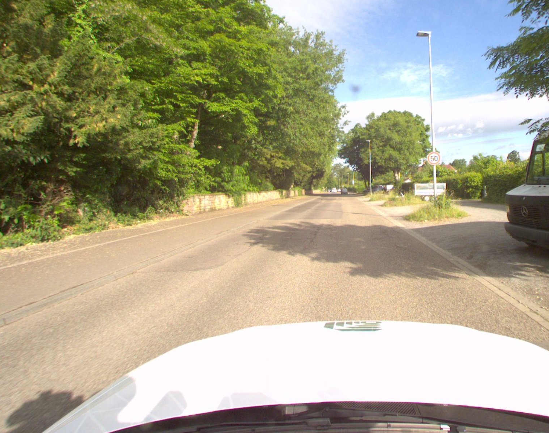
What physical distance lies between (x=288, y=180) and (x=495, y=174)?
40.7 meters

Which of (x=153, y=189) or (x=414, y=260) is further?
(x=153, y=189)

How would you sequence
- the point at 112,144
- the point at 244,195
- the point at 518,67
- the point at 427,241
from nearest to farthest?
the point at 518,67
the point at 427,241
the point at 112,144
the point at 244,195

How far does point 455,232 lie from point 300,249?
4.49 meters

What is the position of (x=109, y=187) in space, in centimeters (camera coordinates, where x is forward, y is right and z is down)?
(1590, -637, -122)

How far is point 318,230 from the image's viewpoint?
11263mm

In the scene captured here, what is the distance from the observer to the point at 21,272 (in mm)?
6377

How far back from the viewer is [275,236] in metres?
10.2

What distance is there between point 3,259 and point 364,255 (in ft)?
21.2

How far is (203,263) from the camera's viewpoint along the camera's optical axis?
6.76 metres

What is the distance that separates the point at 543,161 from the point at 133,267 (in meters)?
8.39

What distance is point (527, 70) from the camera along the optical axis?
392 cm

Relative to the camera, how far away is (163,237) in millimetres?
9987

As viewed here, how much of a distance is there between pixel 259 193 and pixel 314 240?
29.8m

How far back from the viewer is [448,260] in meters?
5.99

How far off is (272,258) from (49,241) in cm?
579

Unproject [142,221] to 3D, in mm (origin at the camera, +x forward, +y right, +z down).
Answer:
(14860, -4806, 110)

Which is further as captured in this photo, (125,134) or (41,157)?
(41,157)

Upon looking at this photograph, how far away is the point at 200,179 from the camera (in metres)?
24.9

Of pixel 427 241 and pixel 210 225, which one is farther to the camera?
pixel 210 225

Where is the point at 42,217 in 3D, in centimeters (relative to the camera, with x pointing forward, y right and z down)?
(1098, -598, -5)

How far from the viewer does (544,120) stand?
4.71 m

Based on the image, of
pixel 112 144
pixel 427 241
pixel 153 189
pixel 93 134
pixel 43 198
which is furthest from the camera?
pixel 153 189
